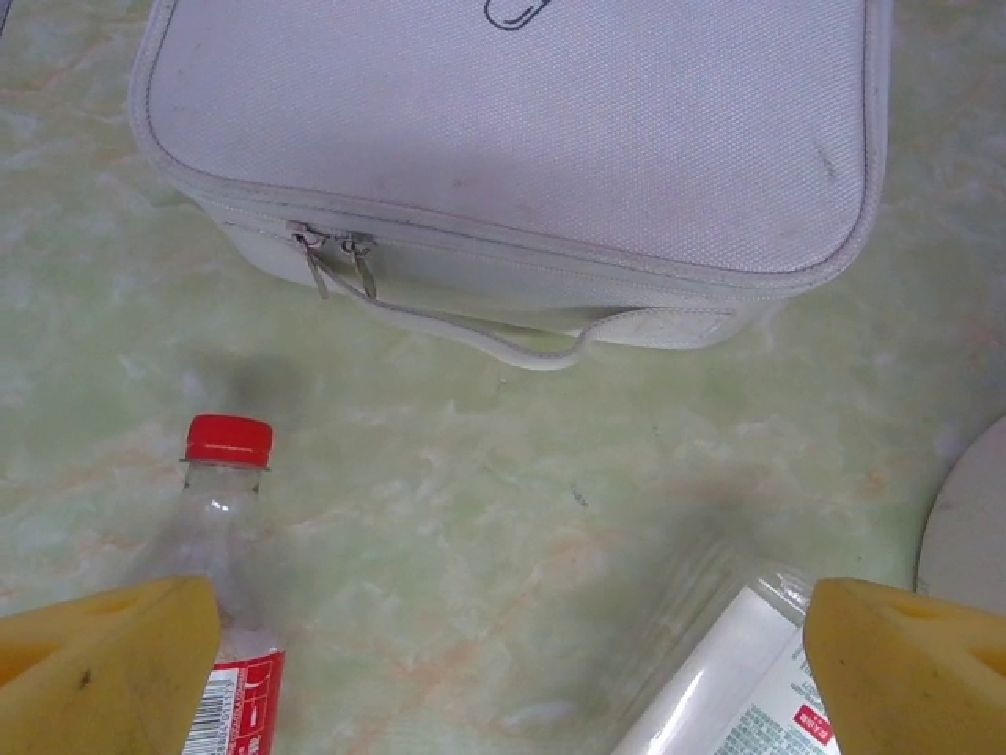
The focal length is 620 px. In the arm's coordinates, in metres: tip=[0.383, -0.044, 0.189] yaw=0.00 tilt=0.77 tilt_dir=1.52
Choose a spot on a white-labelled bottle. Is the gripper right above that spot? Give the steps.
White-labelled bottle: pixel (739, 677)
Spot straight below the gripper: (493, 551)
Offset right in the image ~ 0.084 m
Offset up in the image ~ -0.040 m
Image right, in the arm's axes = (cos(yaw), sin(yaw)) = (cos(0.00), sin(0.00)) = (1.000, 0.000)
Image up, in the arm's axes = (-sin(yaw), cos(yaw)) = (0.000, 1.000)
Move = offset right * image right + offset up * image up = 0.084 * (1.000, 0.000) + (-0.040) * (0.000, 1.000) = (0.084, -0.040) m
Goal = tip + move = (0.383, -0.044) + (0.084, -0.040) = (0.467, -0.084) m
Length of the move = sqrt(0.084**2 + (-0.040)**2) = 0.093 m
Lined up (within 0.02 m)? 0.093 >= 0.02, so no
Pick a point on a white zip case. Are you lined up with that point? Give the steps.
White zip case: pixel (519, 142)
Spot straight below the gripper: (493, 551)
Offset right in the image ~ 0.006 m
Offset up in the image ~ 0.130 m
Image right, in the arm's axes = (cos(yaw), sin(yaw)) = (cos(0.00), sin(0.00)) = (1.000, 0.000)
Image up, in the arm's axes = (-sin(yaw), cos(yaw)) = (0.000, 1.000)
Move = offset right * image right + offset up * image up = 0.006 * (1.000, 0.000) + 0.130 * (0.000, 1.000) = (0.006, 0.130) m
Goal = tip + move = (0.383, -0.044) + (0.006, 0.130) = (0.389, 0.086) m
Length of the move = sqrt(0.006**2 + 0.130**2) = 0.130 m
Lined up (within 0.02 m)? 0.130 >= 0.02, so no
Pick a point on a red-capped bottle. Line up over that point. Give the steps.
Red-capped bottle: pixel (228, 519)
Spot straight below the gripper: (493, 551)
Offset right in the image ~ -0.112 m
Offset up in the image ~ 0.011 m
Image right, in the arm's axes = (cos(yaw), sin(yaw)) = (cos(0.00), sin(0.00)) = (1.000, 0.000)
Image up, in the arm's axes = (-sin(yaw), cos(yaw)) = (0.000, 1.000)
Move = offset right * image right + offset up * image up = -0.112 * (1.000, 0.000) + 0.011 * (0.000, 1.000) = (-0.112, 0.011) m
Goal = tip + move = (0.383, -0.044) + (-0.112, 0.011) = (0.271, -0.033) m
Length of the move = sqrt((-0.112)**2 + 0.011**2) = 0.113 m
Lined up already (within 0.02 m)? 0.113 >= 0.02, so no
